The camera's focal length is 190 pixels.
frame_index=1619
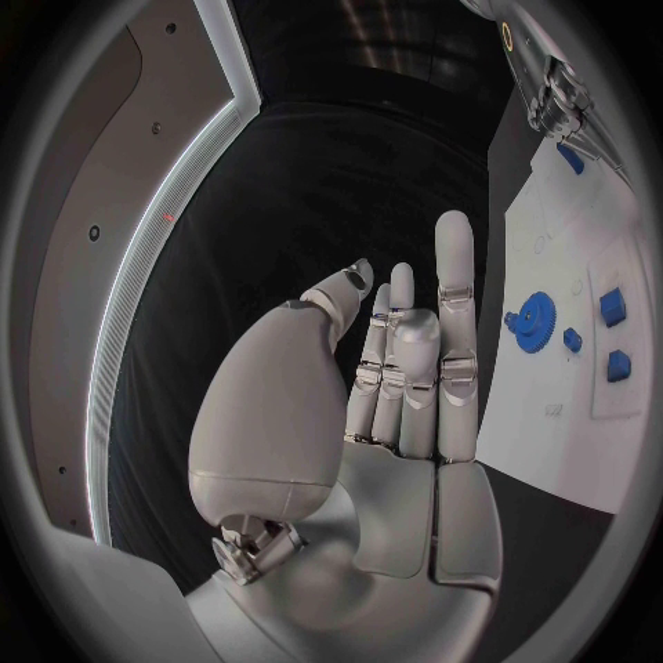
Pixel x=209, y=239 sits 0.815 metres from the camera.
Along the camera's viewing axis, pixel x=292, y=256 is 0.677 metres out.
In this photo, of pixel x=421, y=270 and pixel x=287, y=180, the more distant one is pixel x=287, y=180.
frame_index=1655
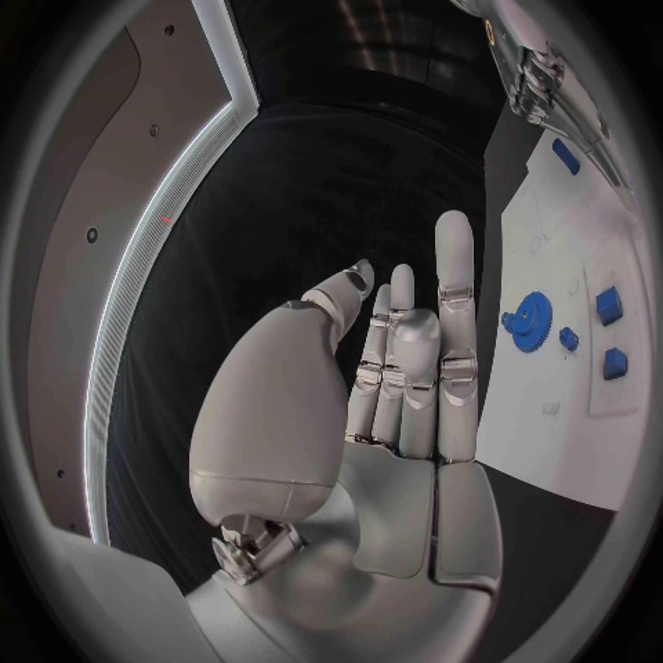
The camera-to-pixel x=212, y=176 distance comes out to 0.983 metres.
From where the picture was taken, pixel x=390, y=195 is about 0.666 metres away.
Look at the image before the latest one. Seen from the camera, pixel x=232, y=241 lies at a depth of 0.766 metres.
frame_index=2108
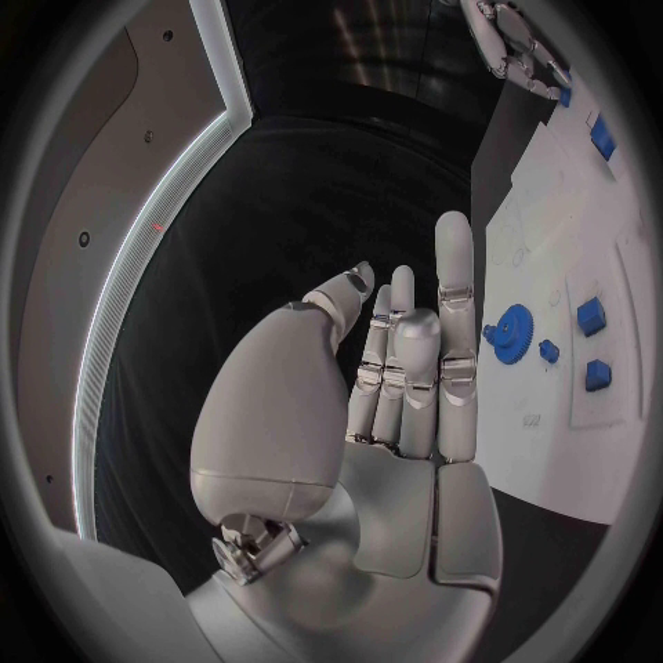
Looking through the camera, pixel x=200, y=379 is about 0.619 metres away.
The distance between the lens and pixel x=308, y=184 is 0.787 metres.
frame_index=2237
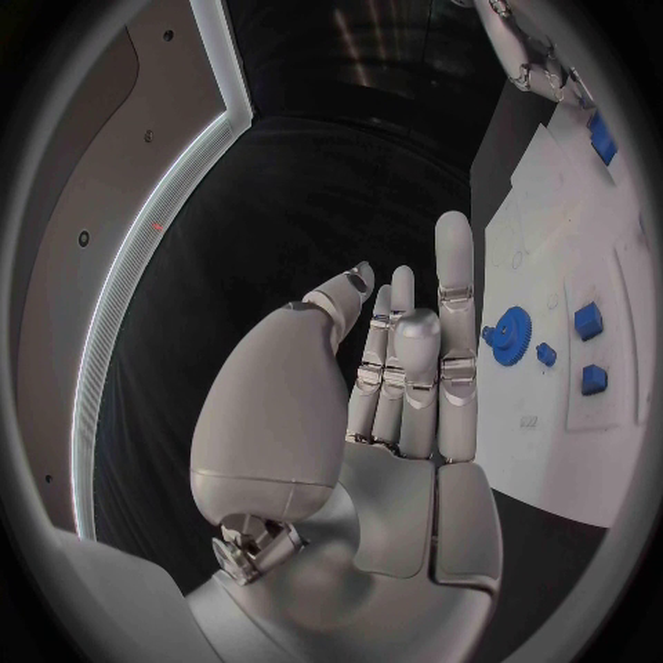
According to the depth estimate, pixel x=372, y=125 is 0.846 metres from the camera.
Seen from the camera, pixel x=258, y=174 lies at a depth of 0.882 metres.
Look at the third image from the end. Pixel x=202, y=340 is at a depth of 0.686 metres.
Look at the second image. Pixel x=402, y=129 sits 0.746 metres from the camera.
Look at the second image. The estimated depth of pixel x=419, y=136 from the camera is 0.719 metres.
